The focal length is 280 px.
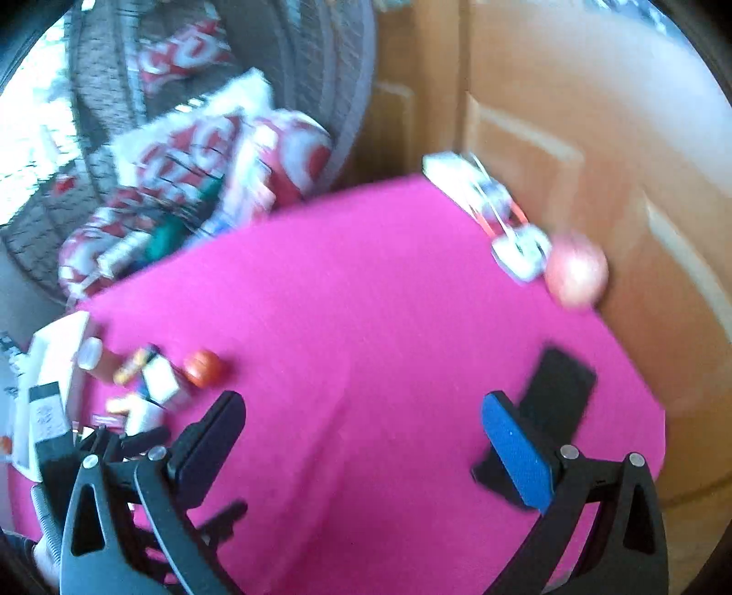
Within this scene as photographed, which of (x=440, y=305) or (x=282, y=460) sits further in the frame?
(x=440, y=305)

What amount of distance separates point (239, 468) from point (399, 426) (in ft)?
0.507

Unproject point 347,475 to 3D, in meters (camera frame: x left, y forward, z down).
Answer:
(0.013, 0.210, 0.141)

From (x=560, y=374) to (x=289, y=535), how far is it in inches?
11.46

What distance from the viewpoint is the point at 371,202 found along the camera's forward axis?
41.9 cm

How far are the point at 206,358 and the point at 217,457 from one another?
0.207 m

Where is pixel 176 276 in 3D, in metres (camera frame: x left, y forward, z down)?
(0.294, 0.373, -0.052)

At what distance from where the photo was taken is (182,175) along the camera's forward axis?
1.969 feet

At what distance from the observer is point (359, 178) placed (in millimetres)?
603

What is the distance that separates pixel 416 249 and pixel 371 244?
0.059 meters

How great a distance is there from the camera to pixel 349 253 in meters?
0.358

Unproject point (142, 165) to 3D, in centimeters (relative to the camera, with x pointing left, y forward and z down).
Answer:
(64.1, 54.6, -41.5)

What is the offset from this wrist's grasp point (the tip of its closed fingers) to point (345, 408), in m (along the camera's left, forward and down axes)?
(0.017, 0.116, 0.054)

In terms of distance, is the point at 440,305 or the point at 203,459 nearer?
the point at 203,459

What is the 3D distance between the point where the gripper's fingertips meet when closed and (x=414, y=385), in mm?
135

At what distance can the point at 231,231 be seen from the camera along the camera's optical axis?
0.418 meters

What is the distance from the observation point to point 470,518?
17.3 cm

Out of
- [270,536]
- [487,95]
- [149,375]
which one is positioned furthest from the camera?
[487,95]

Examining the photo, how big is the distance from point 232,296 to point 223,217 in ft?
0.848

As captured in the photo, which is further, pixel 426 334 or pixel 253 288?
pixel 253 288

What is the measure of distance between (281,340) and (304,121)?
14.56 inches

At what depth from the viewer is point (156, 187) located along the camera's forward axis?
579 millimetres

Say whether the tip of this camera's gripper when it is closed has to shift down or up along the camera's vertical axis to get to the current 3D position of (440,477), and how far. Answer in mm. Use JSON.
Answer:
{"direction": "down", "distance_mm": 104}

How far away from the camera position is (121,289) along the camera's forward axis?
37.9 centimetres

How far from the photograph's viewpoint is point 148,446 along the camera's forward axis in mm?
163

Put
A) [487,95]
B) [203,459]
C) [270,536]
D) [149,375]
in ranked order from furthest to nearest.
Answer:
[487,95]
[149,375]
[270,536]
[203,459]

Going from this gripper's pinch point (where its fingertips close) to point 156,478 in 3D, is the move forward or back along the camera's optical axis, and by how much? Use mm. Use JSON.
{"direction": "back", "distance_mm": 80}
